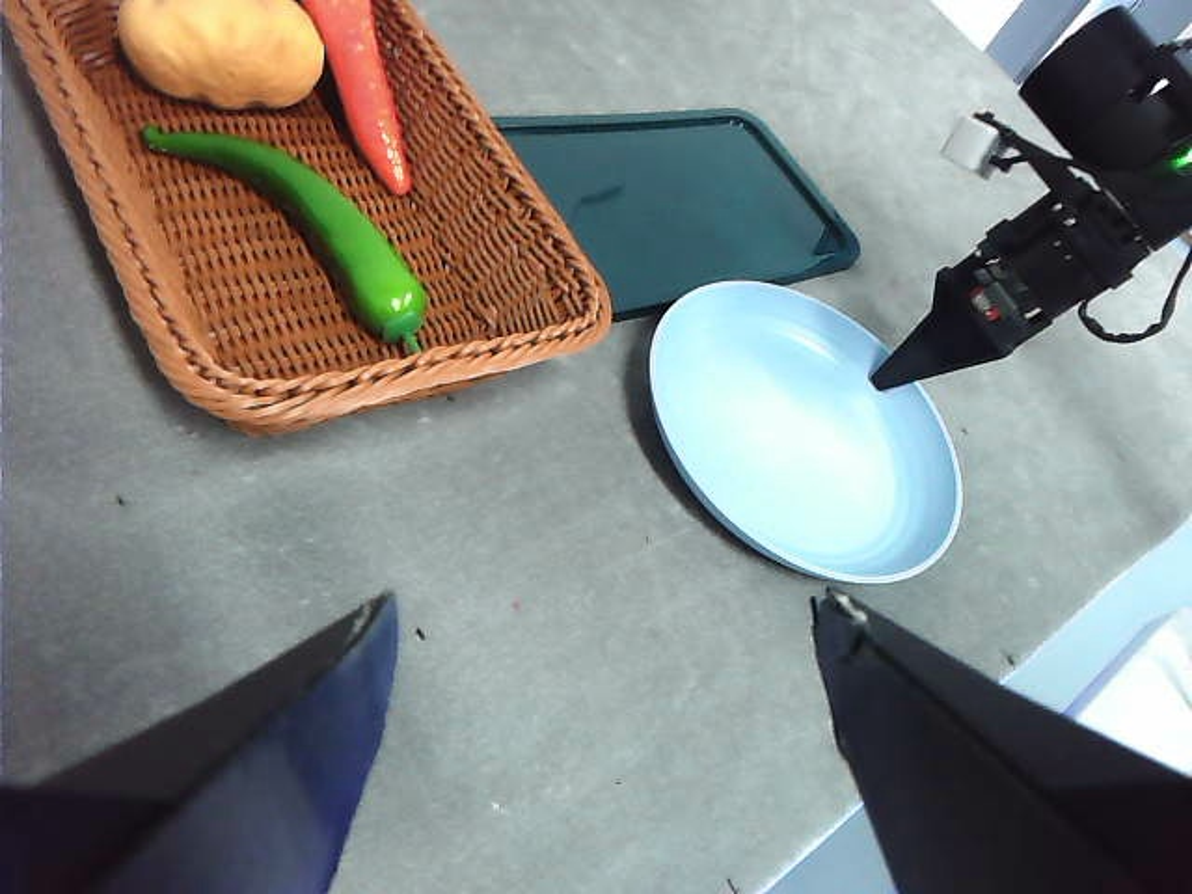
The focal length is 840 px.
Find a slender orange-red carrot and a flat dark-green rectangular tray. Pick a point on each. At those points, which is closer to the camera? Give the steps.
Slender orange-red carrot: at (358, 90), depth ≈ 43.9 cm
Flat dark-green rectangular tray: at (680, 198), depth ≈ 57.2 cm
Comparison: 43.9 < 57.2
Answer: slender orange-red carrot
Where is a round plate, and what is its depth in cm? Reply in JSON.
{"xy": [805, 429], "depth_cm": 49.5}
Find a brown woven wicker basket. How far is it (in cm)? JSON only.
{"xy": [468, 347], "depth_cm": 34.4}
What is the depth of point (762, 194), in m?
0.615
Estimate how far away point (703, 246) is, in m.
0.552
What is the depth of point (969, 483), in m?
0.532
